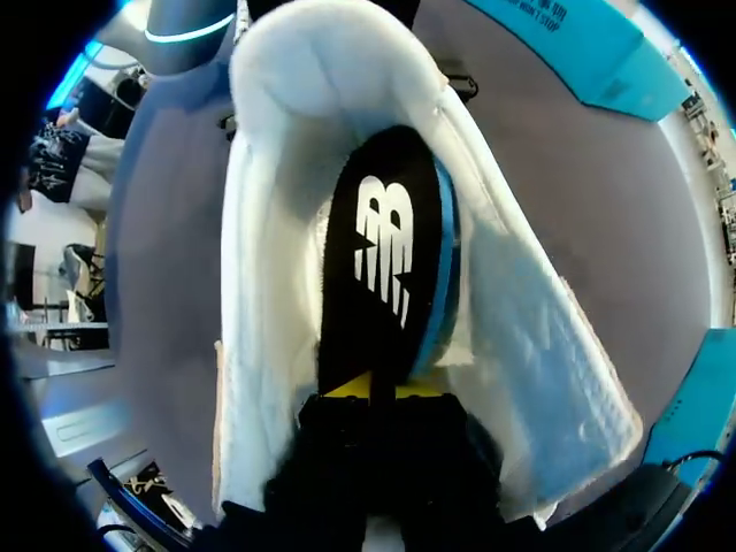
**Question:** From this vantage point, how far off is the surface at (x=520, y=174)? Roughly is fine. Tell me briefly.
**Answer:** Roughly 14 cm from the viewpoint.

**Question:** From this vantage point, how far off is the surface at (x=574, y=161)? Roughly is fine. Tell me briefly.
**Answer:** Roughly 14 cm from the viewpoint.

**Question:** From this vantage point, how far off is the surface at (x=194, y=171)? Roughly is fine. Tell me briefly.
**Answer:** Roughly 15 cm from the viewpoint.

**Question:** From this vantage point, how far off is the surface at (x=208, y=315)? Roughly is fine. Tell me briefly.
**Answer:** Roughly 14 cm from the viewpoint.

